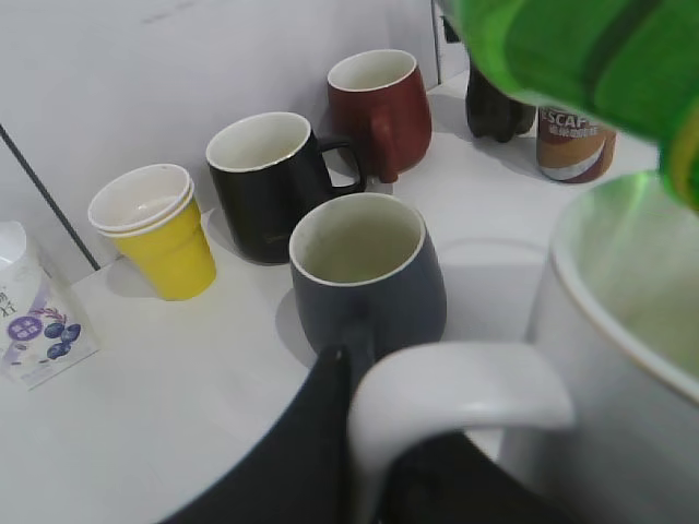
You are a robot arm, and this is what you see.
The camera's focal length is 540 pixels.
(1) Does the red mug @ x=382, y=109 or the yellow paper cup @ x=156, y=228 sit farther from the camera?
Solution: The red mug.
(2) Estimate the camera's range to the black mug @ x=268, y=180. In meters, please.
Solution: ~0.377 meters.
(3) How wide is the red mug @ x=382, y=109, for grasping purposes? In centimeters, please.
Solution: ~8.6 centimeters.
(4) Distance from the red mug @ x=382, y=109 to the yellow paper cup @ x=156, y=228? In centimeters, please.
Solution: ~20.0 centimeters.
